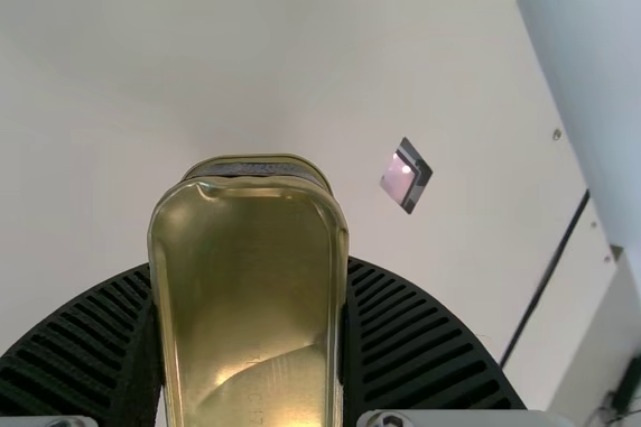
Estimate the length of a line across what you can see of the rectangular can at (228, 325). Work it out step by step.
Real span ≈ 4.5 cm
Edges: (160, 327), (338, 322)
Apparent span = √((338 - 160)² + (327 - 322)²) = 178 px
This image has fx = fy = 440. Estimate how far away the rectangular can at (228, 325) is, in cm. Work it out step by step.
Distance = focal length · real span / apparent span = 440 · 4.5 / 178 = 11.1 cm
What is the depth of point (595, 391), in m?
1.070
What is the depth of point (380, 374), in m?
0.088
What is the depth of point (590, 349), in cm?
94.0
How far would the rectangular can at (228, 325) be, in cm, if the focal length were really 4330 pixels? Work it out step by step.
Distance = focal length · real span / apparent span = 4330 · 4.5 / 178 = 109.5 cm
